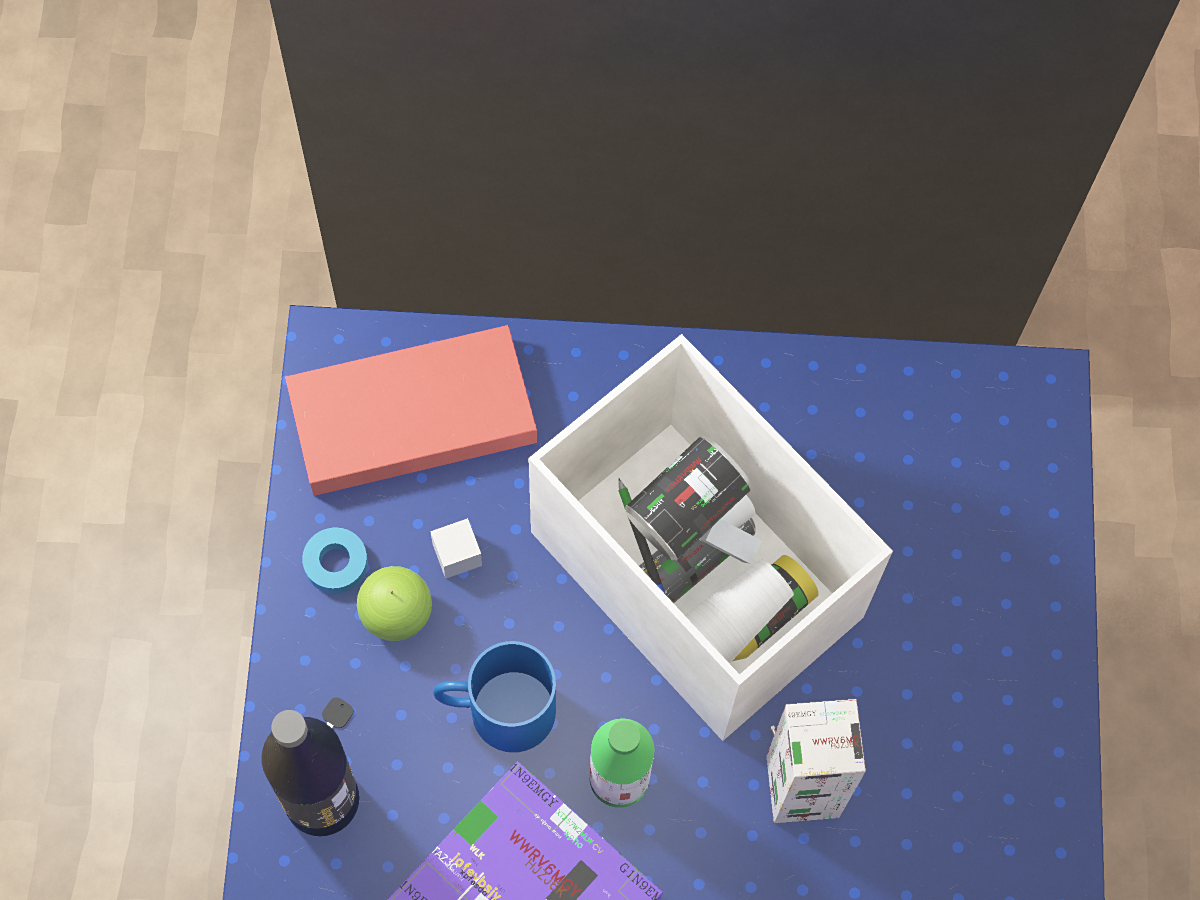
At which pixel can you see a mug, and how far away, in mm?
(508, 696), 2300 mm

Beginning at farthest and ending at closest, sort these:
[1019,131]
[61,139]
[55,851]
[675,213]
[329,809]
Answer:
[61,139] → [55,851] → [675,213] → [1019,131] → [329,809]

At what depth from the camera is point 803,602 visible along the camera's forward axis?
2.301 meters

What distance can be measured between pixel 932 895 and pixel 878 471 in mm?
454

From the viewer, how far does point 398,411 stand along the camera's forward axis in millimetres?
2373

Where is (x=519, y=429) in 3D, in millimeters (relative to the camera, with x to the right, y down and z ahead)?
(-85, -22, 2368)

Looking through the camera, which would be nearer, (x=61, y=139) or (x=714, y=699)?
(x=714, y=699)

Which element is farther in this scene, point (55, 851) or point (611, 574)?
point (55, 851)

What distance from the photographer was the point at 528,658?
2.249 m

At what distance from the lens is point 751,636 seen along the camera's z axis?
2230 millimetres

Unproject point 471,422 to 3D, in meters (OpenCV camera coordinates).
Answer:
(-0.136, -0.029, 2.370)

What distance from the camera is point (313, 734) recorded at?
2.048 meters

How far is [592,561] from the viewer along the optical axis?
223.2cm

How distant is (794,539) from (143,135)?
4.701 ft

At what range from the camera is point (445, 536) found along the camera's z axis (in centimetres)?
232.2

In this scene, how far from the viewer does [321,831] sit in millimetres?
2227

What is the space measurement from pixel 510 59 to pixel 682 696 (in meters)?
0.689

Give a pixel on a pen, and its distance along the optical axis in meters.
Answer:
[641, 541], 2.291 meters

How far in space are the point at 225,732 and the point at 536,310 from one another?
2.301ft
